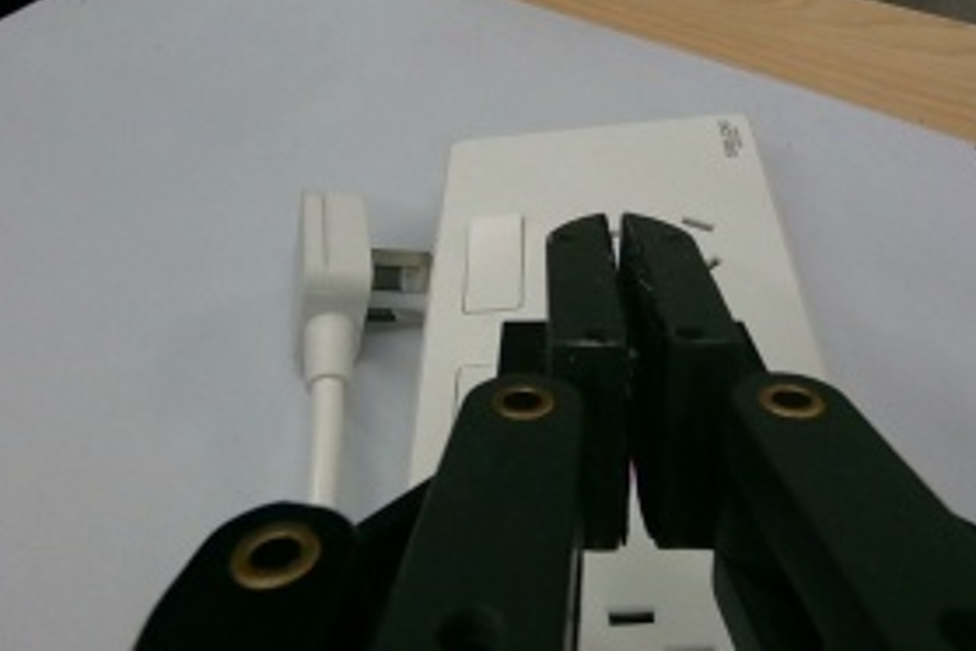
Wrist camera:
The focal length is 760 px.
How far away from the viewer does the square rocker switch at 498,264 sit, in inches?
7.2
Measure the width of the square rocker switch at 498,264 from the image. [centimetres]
1.4
